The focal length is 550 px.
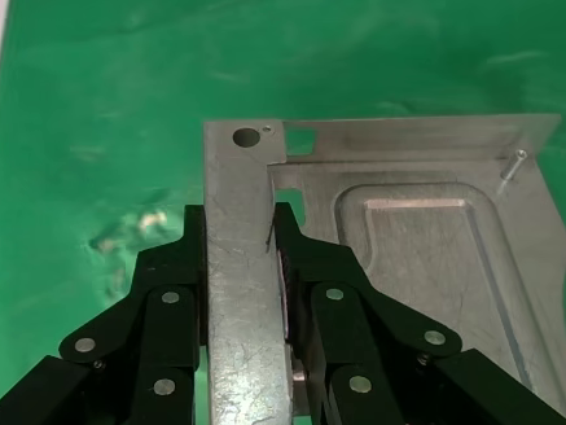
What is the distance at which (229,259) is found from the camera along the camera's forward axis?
0.470 ft

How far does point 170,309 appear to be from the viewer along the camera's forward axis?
0.370 feet

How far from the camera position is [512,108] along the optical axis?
0.815ft

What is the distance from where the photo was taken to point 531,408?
0.320 feet

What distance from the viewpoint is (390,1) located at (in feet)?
0.892

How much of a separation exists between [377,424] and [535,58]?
20.8 centimetres

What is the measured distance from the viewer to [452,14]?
26.4 cm

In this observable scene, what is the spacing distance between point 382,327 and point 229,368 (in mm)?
36

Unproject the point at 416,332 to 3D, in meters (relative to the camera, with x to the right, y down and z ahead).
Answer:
(0.025, 0.023, 0.114)

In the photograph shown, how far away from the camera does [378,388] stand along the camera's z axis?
0.096 meters

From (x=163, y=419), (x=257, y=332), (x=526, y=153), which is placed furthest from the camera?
(x=526, y=153)

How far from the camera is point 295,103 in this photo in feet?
0.891

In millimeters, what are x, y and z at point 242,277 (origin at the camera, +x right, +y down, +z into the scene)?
(-11, 17, 141)

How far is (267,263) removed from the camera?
0.472ft

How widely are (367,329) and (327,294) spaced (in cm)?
1.3

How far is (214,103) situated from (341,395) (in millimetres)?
211

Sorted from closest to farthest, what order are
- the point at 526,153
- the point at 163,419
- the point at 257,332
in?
the point at 163,419 < the point at 257,332 < the point at 526,153

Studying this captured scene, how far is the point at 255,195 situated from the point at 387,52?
0.141m

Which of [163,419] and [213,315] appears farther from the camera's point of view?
[213,315]

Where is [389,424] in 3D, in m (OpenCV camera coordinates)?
(0.015, 0.032, 0.089)

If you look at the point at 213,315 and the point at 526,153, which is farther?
the point at 526,153

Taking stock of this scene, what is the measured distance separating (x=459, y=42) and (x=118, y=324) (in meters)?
0.211

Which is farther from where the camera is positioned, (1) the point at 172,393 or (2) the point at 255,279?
(2) the point at 255,279
